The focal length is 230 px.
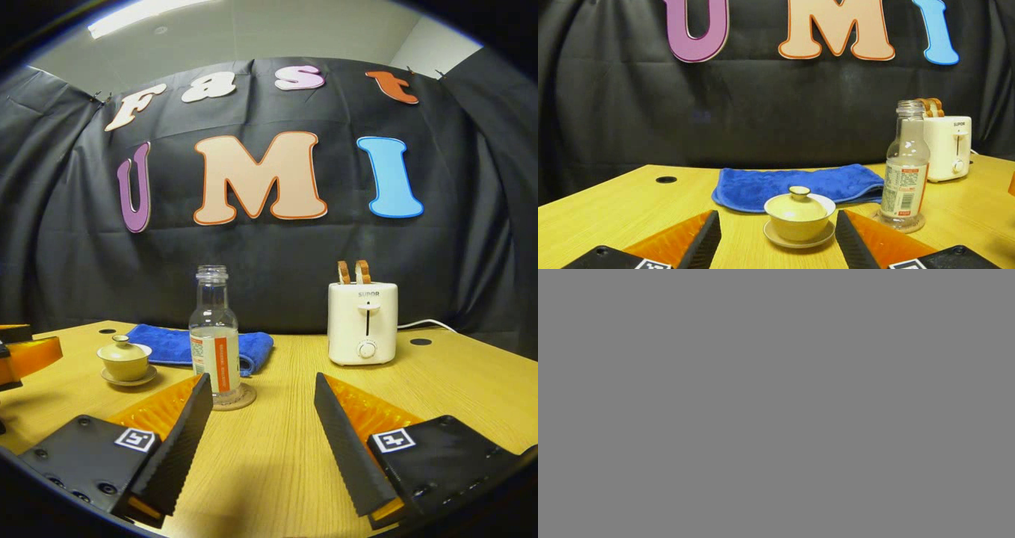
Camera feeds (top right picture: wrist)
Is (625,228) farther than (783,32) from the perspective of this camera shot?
No

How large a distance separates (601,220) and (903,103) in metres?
0.474

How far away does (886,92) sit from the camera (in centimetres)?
58.7

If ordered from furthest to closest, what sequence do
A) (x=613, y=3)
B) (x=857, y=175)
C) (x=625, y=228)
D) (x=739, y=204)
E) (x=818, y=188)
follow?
(x=613, y=3)
(x=857, y=175)
(x=818, y=188)
(x=739, y=204)
(x=625, y=228)

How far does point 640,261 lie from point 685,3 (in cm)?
70.4

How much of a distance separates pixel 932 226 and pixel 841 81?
0.465 metres

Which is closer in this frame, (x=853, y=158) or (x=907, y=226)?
(x=907, y=226)

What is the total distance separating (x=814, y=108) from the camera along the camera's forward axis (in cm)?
60.1

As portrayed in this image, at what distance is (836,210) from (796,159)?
299 millimetres

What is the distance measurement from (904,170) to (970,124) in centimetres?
29.5

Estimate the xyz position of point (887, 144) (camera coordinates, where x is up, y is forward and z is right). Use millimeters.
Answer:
(-40, 619, 327)

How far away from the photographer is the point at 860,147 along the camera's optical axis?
62.4 cm

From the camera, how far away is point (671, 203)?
0.368m

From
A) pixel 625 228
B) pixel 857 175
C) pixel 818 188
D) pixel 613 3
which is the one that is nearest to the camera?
pixel 625 228

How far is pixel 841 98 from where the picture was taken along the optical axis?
59.4 centimetres

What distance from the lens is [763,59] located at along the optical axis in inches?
22.70

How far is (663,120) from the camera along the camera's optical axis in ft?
2.019

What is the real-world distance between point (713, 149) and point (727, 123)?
98 millimetres

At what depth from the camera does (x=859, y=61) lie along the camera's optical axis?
57.3cm

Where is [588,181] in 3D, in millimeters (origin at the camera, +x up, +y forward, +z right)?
(-189, 540, -606)

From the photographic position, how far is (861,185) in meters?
0.387

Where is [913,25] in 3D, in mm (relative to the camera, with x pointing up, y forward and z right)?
(382, 552, 438)

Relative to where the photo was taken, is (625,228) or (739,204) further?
(739,204)
